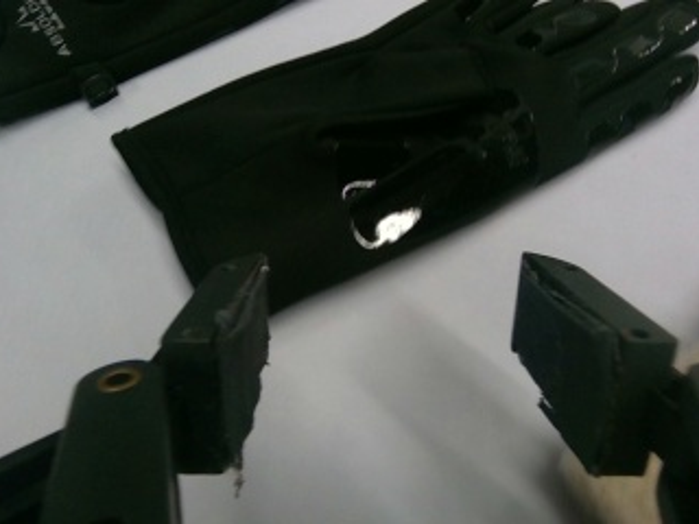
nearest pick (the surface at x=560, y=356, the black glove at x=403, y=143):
surface at x=560, y=356
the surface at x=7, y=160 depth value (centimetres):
19
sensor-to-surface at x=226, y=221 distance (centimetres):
15
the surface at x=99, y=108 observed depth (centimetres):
20
